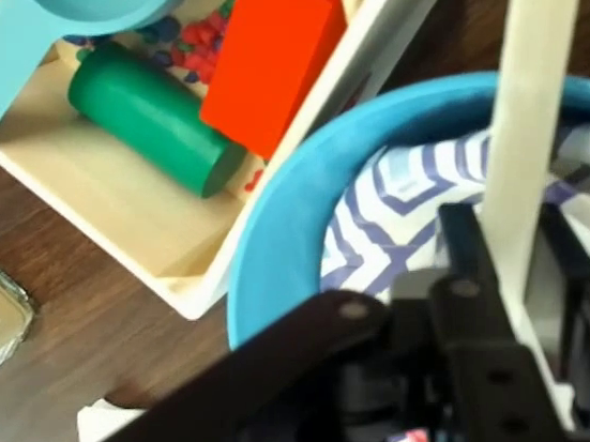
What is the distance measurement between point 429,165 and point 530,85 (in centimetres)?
6.0

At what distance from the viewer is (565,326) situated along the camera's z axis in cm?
13.6

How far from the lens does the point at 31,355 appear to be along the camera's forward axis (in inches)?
15.87

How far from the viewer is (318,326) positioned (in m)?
0.12

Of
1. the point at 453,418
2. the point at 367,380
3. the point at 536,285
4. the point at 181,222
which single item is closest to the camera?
the point at 453,418

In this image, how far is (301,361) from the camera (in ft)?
0.36

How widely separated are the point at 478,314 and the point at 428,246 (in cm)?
11.5

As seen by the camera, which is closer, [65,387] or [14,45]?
[14,45]

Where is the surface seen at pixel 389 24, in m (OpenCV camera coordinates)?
(0.025, -0.051, 0.201)

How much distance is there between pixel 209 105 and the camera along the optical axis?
252mm

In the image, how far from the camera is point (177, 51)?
0.929ft

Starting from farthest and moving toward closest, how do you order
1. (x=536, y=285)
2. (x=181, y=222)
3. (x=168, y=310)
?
(x=168, y=310), (x=181, y=222), (x=536, y=285)

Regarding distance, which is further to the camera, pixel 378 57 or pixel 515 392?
pixel 378 57

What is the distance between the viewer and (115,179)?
0.907 feet

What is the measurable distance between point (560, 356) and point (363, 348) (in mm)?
45

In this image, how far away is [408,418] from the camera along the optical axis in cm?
12.5

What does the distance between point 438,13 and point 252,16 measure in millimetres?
58

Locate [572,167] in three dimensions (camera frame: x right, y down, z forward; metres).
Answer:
(0.074, -0.014, 0.204)

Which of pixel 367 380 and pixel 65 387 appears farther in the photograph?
pixel 65 387

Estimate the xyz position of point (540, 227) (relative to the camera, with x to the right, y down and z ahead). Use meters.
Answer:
(0.049, 0.001, 0.154)

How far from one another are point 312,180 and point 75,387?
22.9 centimetres

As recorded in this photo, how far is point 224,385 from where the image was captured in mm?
105

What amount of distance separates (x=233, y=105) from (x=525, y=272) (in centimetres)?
12.1
